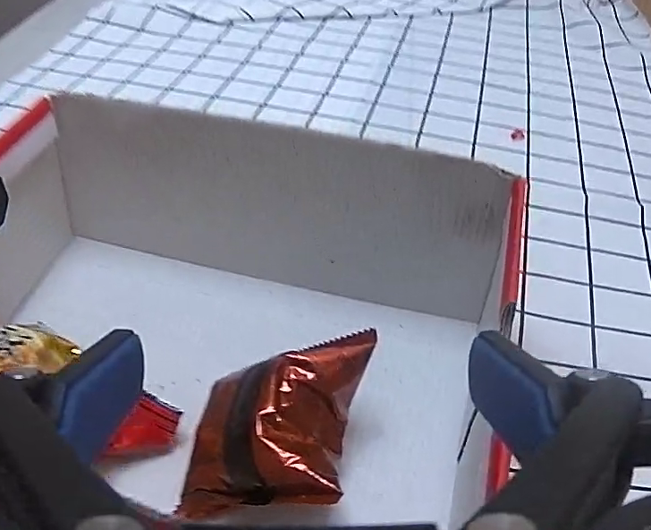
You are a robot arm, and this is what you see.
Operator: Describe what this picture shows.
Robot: A gripper with blue pads reaches over an open white box holding a few shiny wrapped packets, on a white surface with a dark grid pattern.
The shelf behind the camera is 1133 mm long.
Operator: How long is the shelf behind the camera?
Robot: 1133 mm
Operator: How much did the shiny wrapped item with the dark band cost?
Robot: I can't tell its price from the photo.
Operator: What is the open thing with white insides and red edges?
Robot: It's an open box, likely made of cardboard.
Operator: I'd like to know which is nearer the camera: pixel (x=244, y=137) or the point at (x=274, y=423).
Robot: point at (x=274, y=423)
